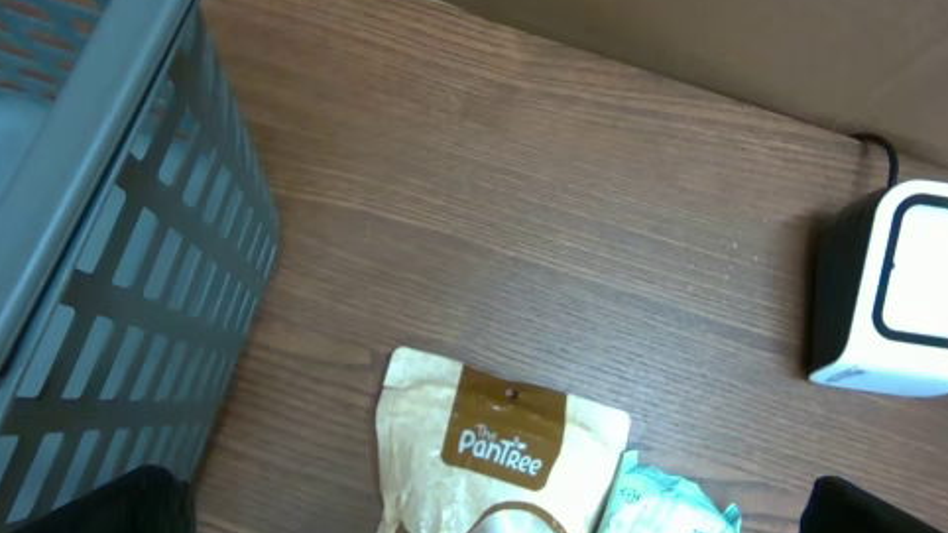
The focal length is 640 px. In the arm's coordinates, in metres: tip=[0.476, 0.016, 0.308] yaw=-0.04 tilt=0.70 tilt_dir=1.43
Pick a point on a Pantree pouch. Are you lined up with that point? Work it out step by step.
Pantree pouch: pixel (500, 447)
Where the gripper would land if it went straight down: (446, 455)
Gap right in the image: about 0.031 m
Gap up in the image: about 0.004 m
Image right, in the arm's axes = (cos(yaw), sin(yaw)) = (cos(-0.04), sin(-0.04)) = (0.999, -0.040)
Image up, in the arm's axes = (-sin(yaw), cos(yaw)) = (0.040, 0.999)
Move = gap right * image right + gap up * image up = 0.031 * (0.999, -0.040) + 0.004 * (0.040, 0.999) = (0.031, 0.003) m
New position = tip + move = (0.476, 0.016) + (0.031, 0.003) = (0.507, 0.019) m
Length of the move = sqrt(0.031^2 + 0.003^2) = 0.031 m
Lined up (within 0.02 m)? 0.031 >= 0.02, so no
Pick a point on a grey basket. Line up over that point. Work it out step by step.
Grey basket: pixel (71, 225)
Where the gripper would land if it went straight down: (446, 455)
Gap right in the image: about -0.094 m
Gap up in the image: about 0.056 m
Image right, in the arm's axes = (cos(yaw), sin(yaw)) = (cos(-0.04), sin(-0.04)) = (0.999, -0.040)
Image up, in the arm's axes = (-sin(yaw), cos(yaw)) = (0.040, 0.999)
Move = gap right * image right + gap up * image up = -0.094 * (0.999, -0.040) + 0.056 * (0.040, 0.999) = (-0.092, 0.060) m
New position = tip + move = (0.476, 0.016) + (-0.092, 0.060) = (0.384, 0.076) m
Length of the move = sqrt((-0.092)^2 + 0.060^2) = 0.110 m
Already lined up (within 0.02 m)? 0.110 >= 0.02, so no
